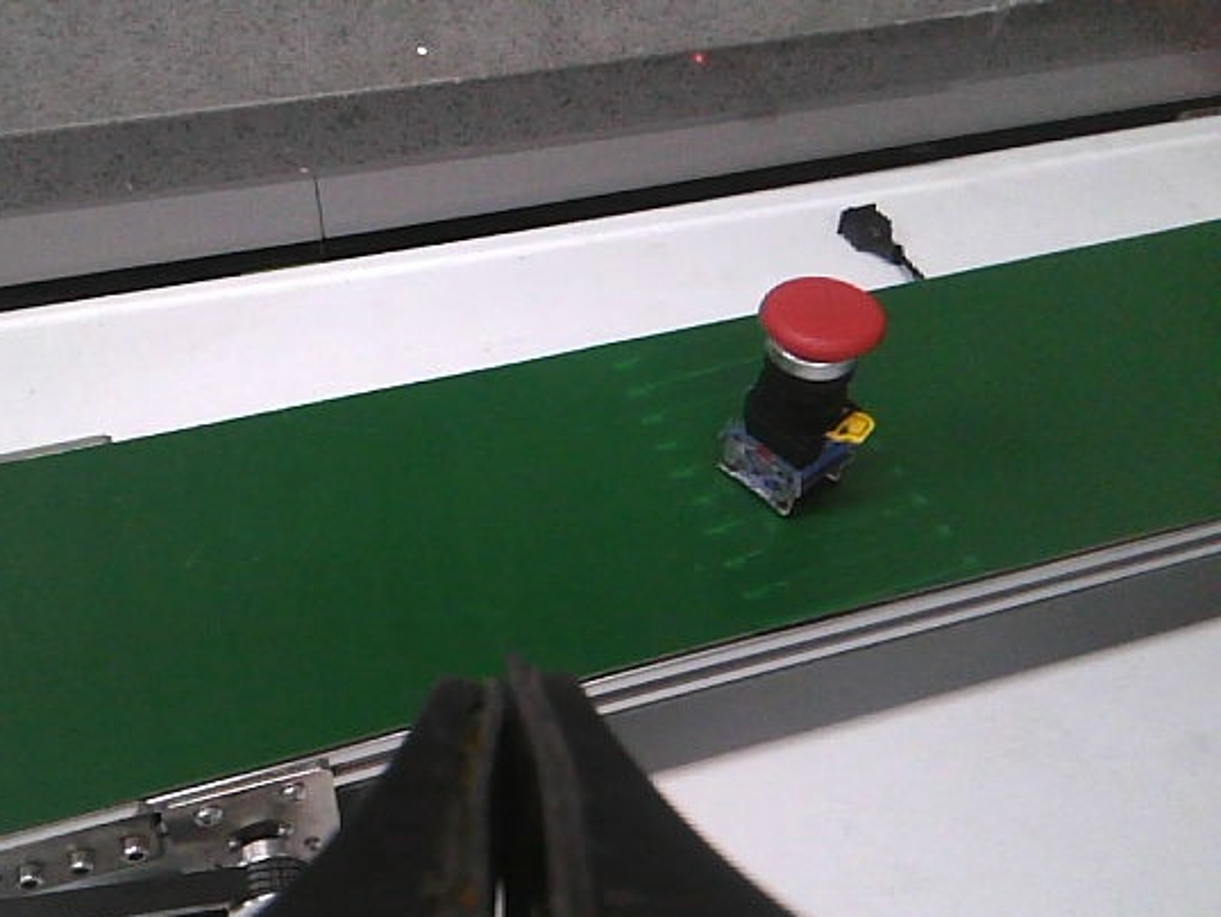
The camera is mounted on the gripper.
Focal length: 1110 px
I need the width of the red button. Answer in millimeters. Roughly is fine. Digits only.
36

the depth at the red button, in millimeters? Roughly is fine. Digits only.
338

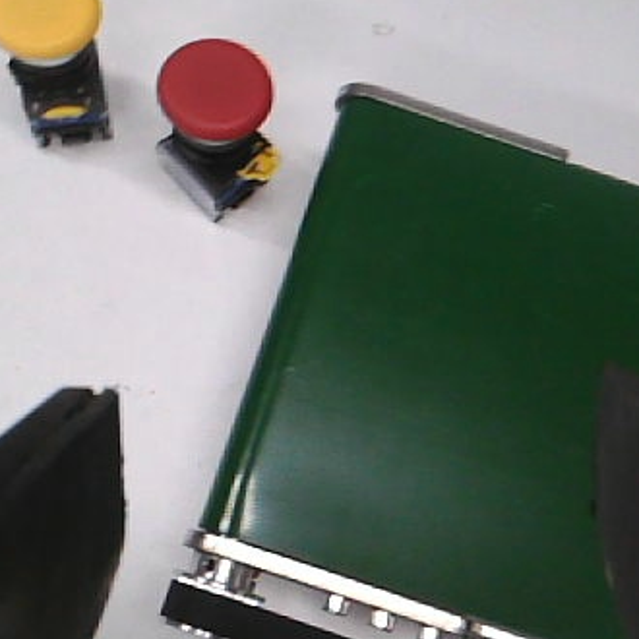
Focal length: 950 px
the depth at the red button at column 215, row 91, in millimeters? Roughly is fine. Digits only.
314

